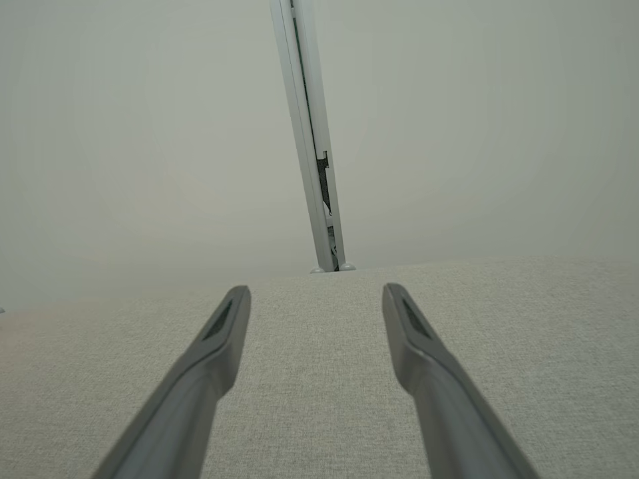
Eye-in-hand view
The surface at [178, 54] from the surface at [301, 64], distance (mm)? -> ~239 mm
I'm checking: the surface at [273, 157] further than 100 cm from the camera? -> no
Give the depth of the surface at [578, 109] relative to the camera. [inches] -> ~23.8 in
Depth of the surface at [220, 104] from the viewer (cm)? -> ~65.5 cm
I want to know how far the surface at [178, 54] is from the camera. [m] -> ~0.624 m
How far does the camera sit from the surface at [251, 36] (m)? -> ~0.607 m
